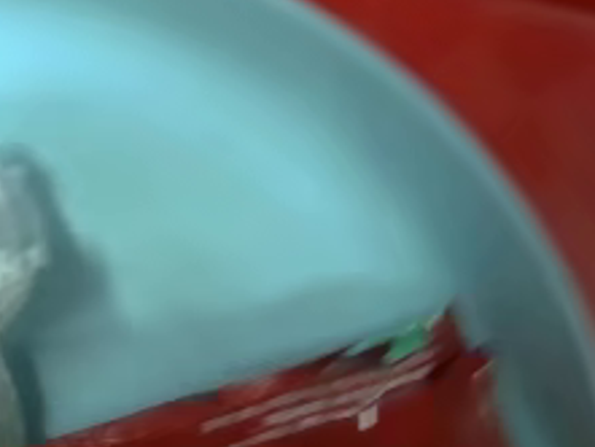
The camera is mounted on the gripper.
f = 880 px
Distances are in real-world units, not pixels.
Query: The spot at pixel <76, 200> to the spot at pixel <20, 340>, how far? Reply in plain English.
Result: They're about 0.9 in apart.
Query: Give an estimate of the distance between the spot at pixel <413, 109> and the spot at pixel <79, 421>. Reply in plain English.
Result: Around 2.5 in.
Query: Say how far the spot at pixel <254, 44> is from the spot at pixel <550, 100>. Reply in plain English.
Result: About 2.0 in apart.
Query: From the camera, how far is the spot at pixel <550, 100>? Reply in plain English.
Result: About 5.4 in.
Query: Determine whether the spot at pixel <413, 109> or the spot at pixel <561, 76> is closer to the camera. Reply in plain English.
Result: That's the spot at pixel <413, 109>.
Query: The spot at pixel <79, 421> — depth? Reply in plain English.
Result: Around 4.9 in.
